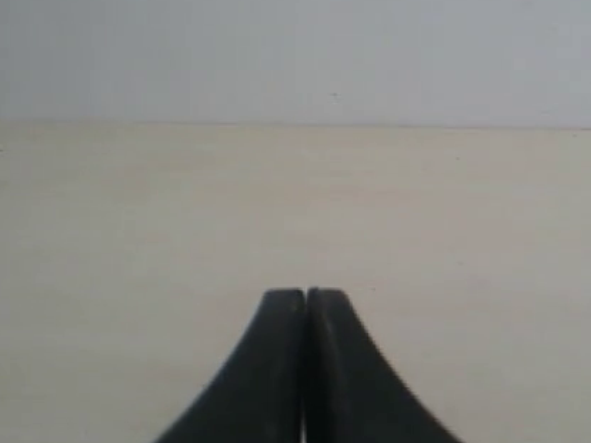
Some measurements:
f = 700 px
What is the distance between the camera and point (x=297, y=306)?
approx. 11.0 cm
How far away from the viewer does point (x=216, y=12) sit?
approx. 63.5 cm
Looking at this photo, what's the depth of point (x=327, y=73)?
approx. 66.2 cm
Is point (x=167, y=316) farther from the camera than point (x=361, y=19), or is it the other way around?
point (x=361, y=19)
